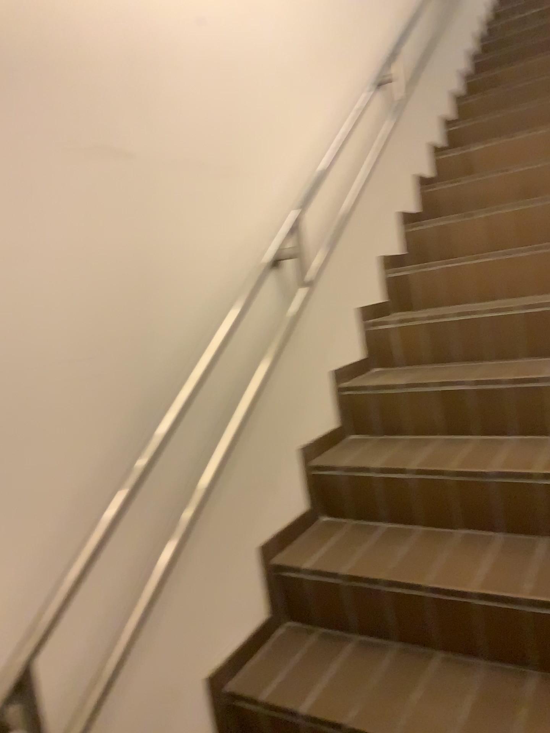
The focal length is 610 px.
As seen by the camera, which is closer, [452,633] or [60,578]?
[60,578]

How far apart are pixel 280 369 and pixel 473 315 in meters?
0.72

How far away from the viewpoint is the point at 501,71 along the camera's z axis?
12.2 feet

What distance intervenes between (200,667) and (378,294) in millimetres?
1548

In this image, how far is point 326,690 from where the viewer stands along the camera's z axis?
1349 millimetres

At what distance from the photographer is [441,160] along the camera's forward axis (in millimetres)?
3107

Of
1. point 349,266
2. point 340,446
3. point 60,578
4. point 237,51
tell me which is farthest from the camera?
point 349,266

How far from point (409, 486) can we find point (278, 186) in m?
0.97

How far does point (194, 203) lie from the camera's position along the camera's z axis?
59.1 inches

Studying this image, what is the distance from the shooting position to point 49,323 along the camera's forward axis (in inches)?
43.3

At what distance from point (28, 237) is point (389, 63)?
2239mm

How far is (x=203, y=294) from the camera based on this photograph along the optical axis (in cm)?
151

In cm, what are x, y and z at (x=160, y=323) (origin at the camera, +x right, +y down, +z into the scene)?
(-25, -8, 137)

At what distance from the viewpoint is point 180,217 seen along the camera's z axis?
4.75 feet

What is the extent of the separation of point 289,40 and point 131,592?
1.72m

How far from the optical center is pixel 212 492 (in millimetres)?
1474

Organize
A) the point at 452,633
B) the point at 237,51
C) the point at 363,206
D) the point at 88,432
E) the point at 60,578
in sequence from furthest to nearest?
the point at 363,206 → the point at 237,51 → the point at 452,633 → the point at 88,432 → the point at 60,578

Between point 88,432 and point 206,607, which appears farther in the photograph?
point 206,607

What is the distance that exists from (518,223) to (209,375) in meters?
1.63

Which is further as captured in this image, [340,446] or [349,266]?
[349,266]

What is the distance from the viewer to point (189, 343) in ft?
4.78

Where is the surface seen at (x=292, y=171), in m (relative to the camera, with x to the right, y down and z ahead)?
(0.06, -0.59, 1.93)

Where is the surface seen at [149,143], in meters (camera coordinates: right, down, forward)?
(-0.28, -0.48, 1.37)
